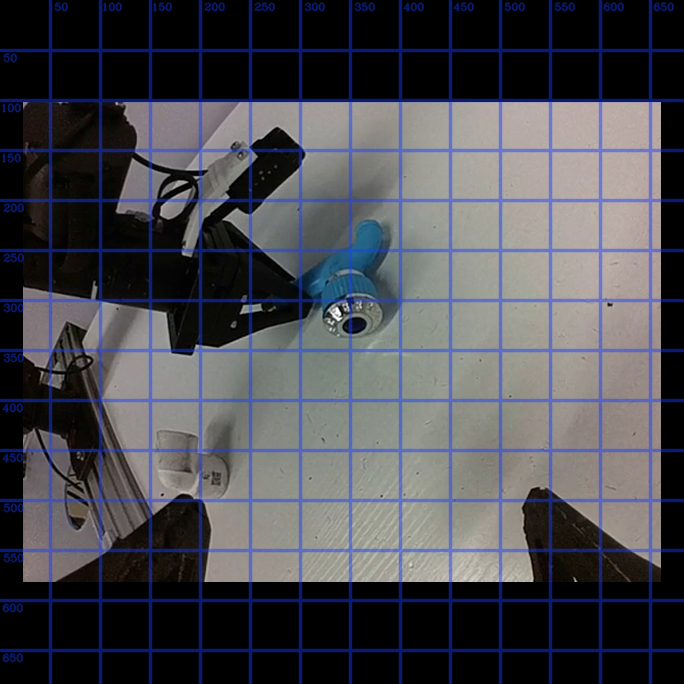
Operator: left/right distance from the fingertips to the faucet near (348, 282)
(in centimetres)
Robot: 1.1 centimetres to the left.
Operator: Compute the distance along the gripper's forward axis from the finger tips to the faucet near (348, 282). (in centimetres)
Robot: 17.6 centimetres.
